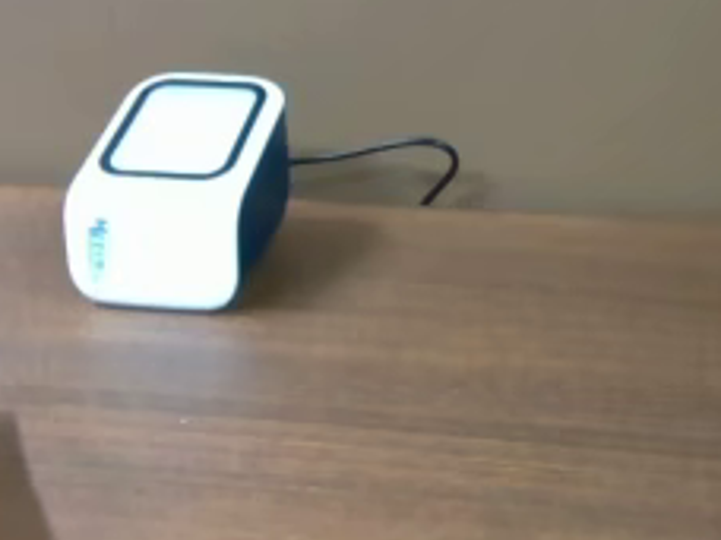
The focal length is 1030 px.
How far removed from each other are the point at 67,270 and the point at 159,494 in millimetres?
212

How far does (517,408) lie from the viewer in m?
0.444

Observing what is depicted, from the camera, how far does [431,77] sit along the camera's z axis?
0.615 metres

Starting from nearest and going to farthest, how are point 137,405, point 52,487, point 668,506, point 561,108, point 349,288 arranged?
point 668,506
point 52,487
point 137,405
point 349,288
point 561,108

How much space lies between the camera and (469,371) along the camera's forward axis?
1.553ft

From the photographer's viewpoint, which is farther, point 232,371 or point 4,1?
point 4,1

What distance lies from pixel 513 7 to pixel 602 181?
11.9 centimetres

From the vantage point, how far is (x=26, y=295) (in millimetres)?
571

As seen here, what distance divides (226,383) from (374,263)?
0.427 feet

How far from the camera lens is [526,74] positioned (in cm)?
59.9

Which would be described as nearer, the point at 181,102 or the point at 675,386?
the point at 675,386

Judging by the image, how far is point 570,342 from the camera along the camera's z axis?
0.489 meters

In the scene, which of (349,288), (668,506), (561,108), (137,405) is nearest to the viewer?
(668,506)

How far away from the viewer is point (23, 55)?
67.7cm

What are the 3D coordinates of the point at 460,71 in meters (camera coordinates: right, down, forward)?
(0.061, -0.119, 0.608)

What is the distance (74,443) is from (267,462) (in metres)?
0.082

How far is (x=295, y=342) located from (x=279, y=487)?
0.109m

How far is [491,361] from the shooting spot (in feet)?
1.575

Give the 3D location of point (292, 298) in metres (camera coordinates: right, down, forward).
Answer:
(-0.032, 0.015, 0.548)

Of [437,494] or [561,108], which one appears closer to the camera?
[437,494]

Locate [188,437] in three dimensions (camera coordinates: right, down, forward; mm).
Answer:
(-68, 69, 446)

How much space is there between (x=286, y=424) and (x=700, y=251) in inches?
10.44

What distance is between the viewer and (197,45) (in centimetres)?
64.4
